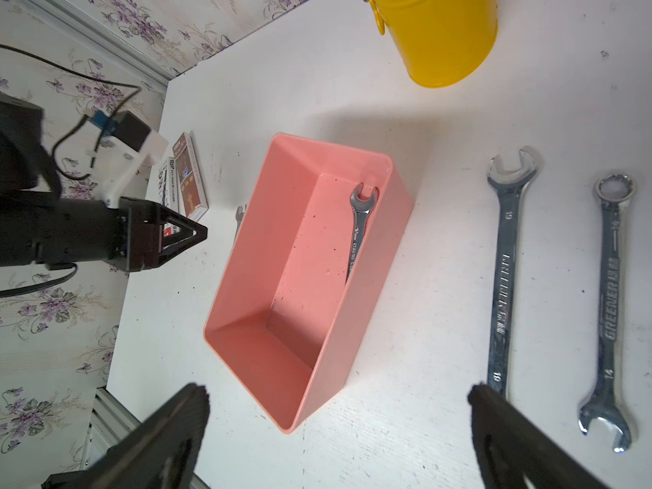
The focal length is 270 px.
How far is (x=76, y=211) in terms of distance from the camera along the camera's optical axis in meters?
0.247

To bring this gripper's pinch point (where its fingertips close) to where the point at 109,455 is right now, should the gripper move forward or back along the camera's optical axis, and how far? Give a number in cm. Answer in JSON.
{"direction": "back", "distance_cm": 2.7}

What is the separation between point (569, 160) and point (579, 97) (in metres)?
0.051

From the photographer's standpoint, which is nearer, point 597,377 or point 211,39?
point 597,377

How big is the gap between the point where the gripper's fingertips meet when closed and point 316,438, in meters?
0.261

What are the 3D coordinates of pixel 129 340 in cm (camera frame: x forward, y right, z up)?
(58.6, -41.8, -19.0)

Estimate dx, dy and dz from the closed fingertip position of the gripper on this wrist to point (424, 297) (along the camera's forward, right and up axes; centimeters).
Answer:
(17.1, 9.4, 0.2)

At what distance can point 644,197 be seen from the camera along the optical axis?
0.194 m

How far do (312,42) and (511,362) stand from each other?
1.510 feet

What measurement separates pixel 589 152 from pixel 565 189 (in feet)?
0.102

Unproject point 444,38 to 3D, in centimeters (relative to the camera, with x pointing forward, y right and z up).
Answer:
(24.2, 10.5, 17.1)

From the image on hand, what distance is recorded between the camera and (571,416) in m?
0.197

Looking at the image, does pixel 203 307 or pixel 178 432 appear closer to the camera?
pixel 178 432

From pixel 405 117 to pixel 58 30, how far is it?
2.525 feet

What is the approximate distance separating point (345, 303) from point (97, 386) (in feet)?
2.396

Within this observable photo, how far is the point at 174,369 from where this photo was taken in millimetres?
477

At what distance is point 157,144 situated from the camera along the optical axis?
29.7 centimetres

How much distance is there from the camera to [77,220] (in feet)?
0.807

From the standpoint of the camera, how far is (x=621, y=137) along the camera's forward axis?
0.206m

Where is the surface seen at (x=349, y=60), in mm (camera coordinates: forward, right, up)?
(371, 32, 233)

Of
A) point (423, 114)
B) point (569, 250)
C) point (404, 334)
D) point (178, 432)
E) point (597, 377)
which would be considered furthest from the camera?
point (423, 114)

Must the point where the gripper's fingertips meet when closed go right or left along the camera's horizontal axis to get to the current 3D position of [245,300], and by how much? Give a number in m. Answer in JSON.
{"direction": "left", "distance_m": 0.101}

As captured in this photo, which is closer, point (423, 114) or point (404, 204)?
point (404, 204)

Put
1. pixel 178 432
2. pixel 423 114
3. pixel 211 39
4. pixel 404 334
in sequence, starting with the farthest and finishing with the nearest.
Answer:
1. pixel 211 39
2. pixel 423 114
3. pixel 404 334
4. pixel 178 432

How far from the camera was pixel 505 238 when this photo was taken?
0.766ft

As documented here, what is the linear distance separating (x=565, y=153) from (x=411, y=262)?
151mm

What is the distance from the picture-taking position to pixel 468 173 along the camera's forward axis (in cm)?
26.2
